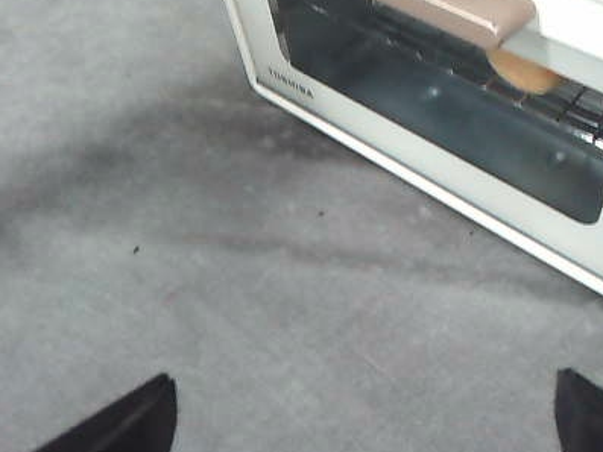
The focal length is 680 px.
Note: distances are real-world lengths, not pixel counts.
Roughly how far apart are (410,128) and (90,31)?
1.112 ft

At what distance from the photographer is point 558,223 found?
0.353 metres

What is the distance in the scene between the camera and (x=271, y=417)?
381 mm

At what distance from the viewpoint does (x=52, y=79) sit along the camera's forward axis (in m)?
0.584

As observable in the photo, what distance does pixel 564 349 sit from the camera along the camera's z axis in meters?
0.374

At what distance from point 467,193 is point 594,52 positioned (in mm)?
152

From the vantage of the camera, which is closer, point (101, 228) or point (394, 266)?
point (394, 266)

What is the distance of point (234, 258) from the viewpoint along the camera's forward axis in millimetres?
449

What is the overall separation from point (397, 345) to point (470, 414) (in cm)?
5.7

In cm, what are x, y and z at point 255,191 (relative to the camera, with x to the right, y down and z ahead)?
(-3.1, -2.4, 47.9)

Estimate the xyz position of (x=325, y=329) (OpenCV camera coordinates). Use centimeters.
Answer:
(1.4, 6.2, 40.8)

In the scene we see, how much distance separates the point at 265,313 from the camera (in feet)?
1.381

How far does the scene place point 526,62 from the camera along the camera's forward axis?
11.85 inches

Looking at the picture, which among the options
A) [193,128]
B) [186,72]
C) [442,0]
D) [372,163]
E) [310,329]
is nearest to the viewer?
[442,0]

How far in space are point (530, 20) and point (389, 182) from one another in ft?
0.667

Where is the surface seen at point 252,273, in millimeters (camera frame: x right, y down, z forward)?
(-31, 31, 440)

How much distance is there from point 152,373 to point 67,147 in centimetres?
21.0

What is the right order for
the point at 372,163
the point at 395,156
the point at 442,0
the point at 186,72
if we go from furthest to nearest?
the point at 186,72 > the point at 372,163 > the point at 395,156 > the point at 442,0

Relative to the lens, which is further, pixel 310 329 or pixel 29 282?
pixel 29 282

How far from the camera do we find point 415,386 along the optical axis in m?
0.377

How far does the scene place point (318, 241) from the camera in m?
0.446

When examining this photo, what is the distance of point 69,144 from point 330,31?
21.9 centimetres

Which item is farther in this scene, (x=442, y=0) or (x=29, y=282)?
(x=29, y=282)
